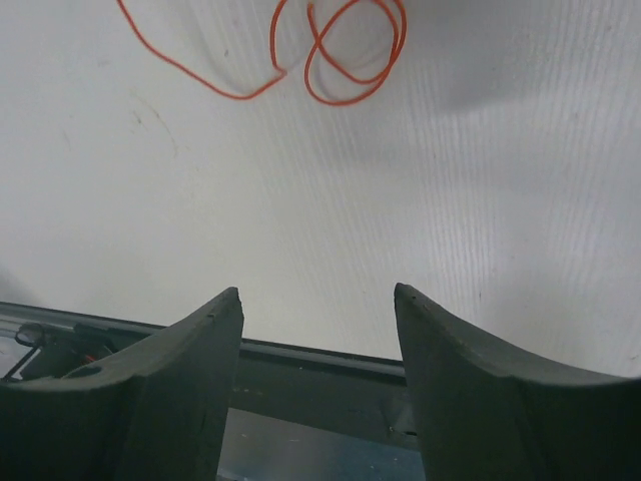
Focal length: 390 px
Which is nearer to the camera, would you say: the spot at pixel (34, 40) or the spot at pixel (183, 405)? the spot at pixel (183, 405)
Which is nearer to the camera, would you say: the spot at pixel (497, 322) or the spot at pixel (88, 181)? the spot at pixel (497, 322)
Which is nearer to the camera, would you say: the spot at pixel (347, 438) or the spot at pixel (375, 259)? the spot at pixel (375, 259)
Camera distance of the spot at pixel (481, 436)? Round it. ~7cm
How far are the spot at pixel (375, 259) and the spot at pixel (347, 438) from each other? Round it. ~31cm
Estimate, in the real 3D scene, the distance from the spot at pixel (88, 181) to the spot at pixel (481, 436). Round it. ~33cm
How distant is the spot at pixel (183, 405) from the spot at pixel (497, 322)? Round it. ~23cm
